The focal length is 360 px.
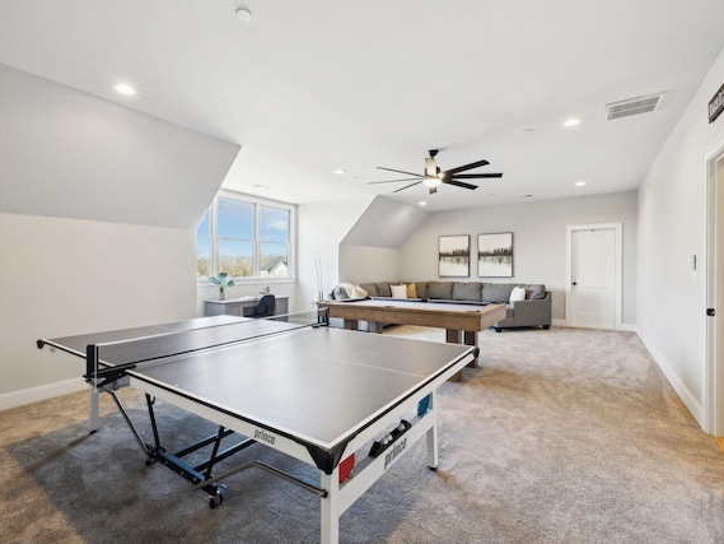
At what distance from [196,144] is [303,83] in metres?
1.68

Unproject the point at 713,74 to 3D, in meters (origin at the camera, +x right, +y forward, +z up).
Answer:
(2.49, 2.53, 1.40)

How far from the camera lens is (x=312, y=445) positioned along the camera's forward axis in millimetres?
1028

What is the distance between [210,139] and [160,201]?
35.6 inches

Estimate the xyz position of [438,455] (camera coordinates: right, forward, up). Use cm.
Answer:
(50, 234, -121)

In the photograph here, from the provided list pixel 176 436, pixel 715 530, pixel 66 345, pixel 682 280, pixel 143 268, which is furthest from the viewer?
pixel 143 268

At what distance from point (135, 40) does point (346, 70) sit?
134 cm

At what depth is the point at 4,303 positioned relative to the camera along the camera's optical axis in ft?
10.3

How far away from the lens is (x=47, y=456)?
231 cm

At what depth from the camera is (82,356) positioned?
189 centimetres

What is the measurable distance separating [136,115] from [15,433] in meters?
2.73

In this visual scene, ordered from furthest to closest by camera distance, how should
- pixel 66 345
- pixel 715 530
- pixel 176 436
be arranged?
pixel 176 436
pixel 66 345
pixel 715 530

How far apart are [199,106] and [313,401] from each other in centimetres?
289

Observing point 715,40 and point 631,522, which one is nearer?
point 631,522

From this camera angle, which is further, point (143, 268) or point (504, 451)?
point (143, 268)

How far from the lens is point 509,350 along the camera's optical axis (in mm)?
5167

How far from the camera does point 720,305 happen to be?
2.54 m

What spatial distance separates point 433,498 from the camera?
1.90m

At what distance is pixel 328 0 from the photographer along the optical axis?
1.88m

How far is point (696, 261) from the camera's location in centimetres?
281

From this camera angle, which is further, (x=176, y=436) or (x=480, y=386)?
(x=480, y=386)

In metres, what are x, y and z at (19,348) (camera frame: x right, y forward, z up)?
(-3.11, 3.23, -0.69)

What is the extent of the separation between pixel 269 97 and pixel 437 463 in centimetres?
301
